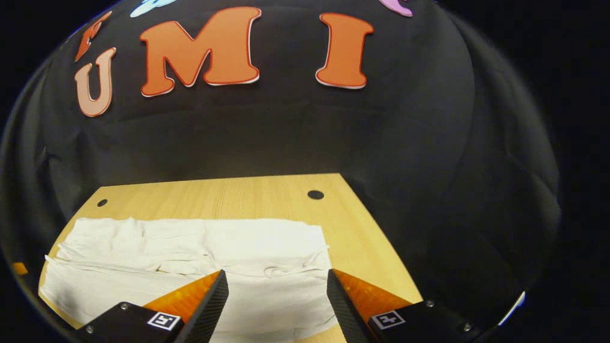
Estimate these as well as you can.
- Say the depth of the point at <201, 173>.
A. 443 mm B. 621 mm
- B.
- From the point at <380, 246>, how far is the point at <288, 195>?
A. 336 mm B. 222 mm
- A.
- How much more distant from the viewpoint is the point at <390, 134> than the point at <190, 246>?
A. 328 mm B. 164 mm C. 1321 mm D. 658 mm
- A.
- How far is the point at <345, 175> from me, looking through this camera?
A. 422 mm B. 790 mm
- B.
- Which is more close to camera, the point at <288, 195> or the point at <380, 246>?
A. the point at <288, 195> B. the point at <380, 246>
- B.
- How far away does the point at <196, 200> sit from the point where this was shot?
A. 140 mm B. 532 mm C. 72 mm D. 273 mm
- B.
